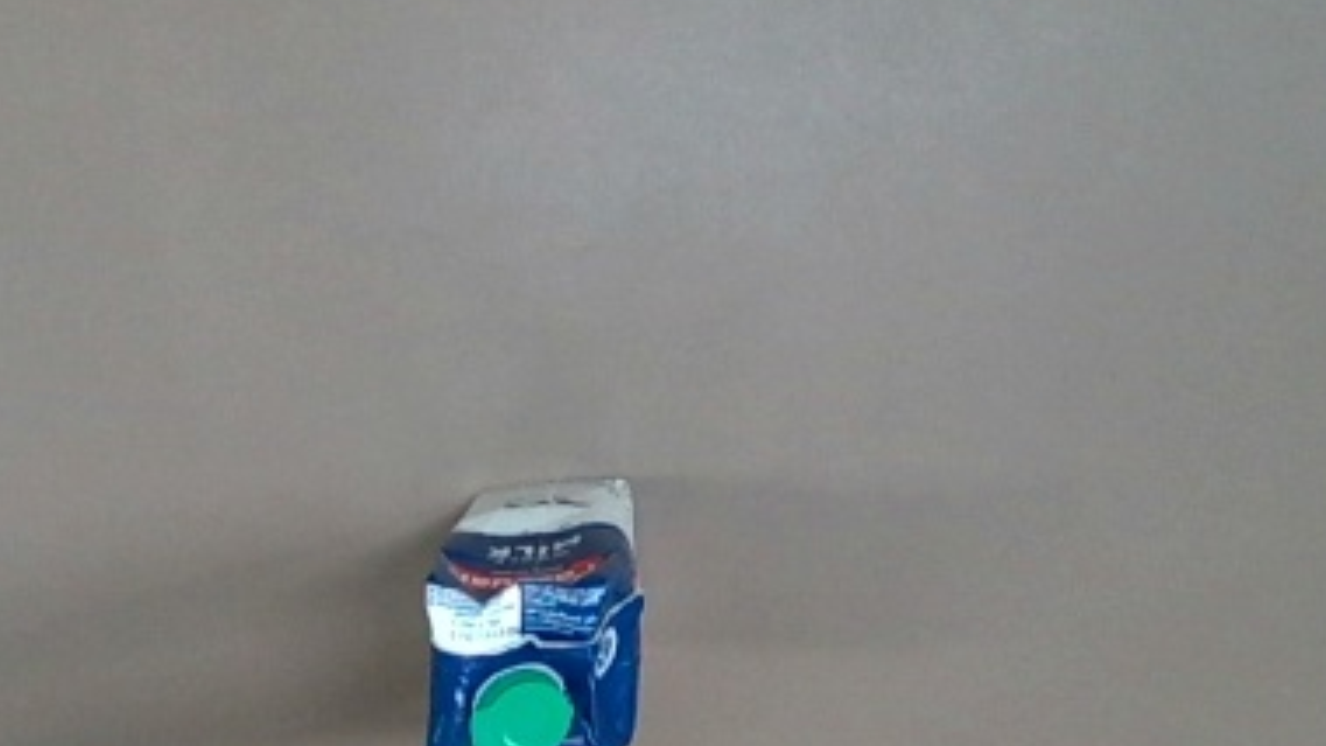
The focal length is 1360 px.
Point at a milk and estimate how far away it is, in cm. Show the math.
Location: (537, 632)
Edges: (428, 621), (642, 621)
Size in pixels = 642 - 428 = 214 px
Physical size ≈ 7.4 cm
Depth = focal length * physical size / size in pixels = 1360 * 7.4 / 214 = 47.0 cm
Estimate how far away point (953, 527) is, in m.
0.633
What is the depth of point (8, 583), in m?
0.658
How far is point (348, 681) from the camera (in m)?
0.656
